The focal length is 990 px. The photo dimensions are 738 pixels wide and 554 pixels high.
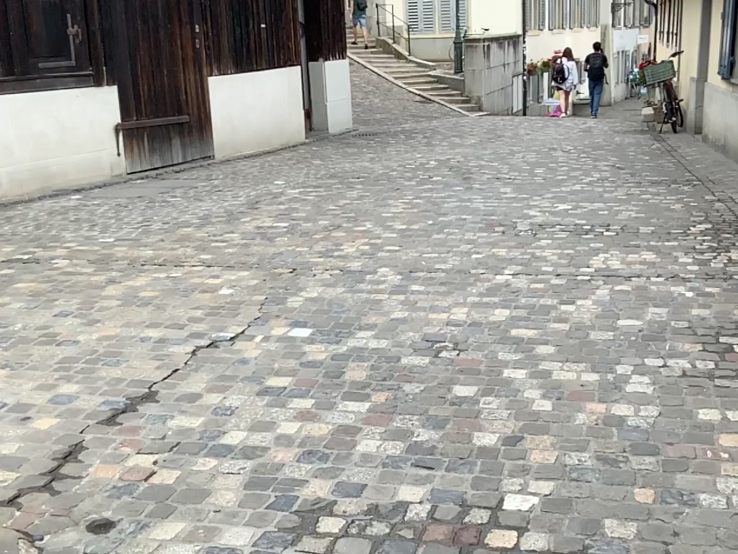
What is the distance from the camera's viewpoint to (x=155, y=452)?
313cm

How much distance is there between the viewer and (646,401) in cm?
334

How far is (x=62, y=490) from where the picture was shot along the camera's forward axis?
2905mm

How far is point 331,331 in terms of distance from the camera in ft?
14.1

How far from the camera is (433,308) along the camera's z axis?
4582 millimetres

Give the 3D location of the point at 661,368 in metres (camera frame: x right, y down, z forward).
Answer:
(1.10, 0.34, 3.64)

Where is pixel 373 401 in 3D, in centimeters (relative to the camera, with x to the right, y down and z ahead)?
(2, 44, 348)

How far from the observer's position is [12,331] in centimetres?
447

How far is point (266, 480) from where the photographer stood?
2906 millimetres

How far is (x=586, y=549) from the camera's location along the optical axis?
2424 mm

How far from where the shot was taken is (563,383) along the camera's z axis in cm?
356
